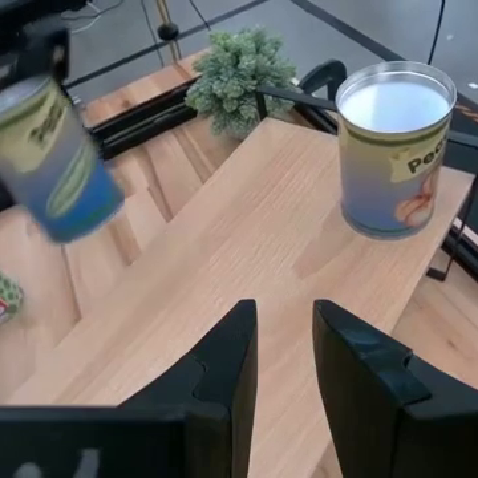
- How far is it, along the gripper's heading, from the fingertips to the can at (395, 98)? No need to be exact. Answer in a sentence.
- The forward offset of the can at (395, 98) from the gripper's fingertips along the tool axis is 17cm.
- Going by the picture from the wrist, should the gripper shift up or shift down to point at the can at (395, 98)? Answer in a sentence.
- To face the can at (395, 98) head-on, the arm should shift in its camera frame up.
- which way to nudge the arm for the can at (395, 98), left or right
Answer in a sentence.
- From the hand's current position, the can at (395, 98) is to the right.
